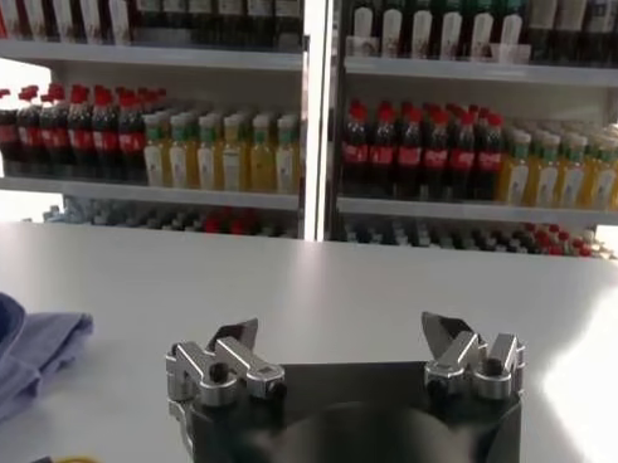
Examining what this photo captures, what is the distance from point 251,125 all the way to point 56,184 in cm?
57.0

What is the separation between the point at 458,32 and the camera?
101.0 centimetres

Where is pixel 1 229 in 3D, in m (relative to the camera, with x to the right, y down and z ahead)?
(-0.437, -0.003, 0.608)

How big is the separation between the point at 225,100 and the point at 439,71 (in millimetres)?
731

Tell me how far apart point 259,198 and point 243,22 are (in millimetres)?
454

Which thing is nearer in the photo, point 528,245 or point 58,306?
point 58,306

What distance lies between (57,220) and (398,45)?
1.16 m

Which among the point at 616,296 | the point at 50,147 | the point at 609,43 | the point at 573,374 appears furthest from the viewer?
the point at 50,147

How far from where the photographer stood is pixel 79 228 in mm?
621

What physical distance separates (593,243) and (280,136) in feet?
3.39

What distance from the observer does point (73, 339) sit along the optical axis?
32.5 centimetres

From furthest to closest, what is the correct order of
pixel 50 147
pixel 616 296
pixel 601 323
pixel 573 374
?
1. pixel 50 147
2. pixel 616 296
3. pixel 601 323
4. pixel 573 374

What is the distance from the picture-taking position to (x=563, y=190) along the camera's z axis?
105.8cm

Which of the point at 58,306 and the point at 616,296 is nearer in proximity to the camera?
the point at 58,306

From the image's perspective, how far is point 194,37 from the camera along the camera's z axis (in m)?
1.09

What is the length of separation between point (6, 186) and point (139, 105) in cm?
45.7

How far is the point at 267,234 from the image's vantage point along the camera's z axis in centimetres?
129.1

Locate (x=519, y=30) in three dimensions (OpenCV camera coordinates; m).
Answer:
(0.522, -0.498, 0.991)

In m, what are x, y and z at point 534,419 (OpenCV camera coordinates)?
(0.163, 0.136, 0.287)

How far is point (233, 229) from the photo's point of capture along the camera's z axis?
1217 millimetres

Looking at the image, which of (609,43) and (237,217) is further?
(237,217)

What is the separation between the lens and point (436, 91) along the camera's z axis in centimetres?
133.4

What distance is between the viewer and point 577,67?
0.98 metres
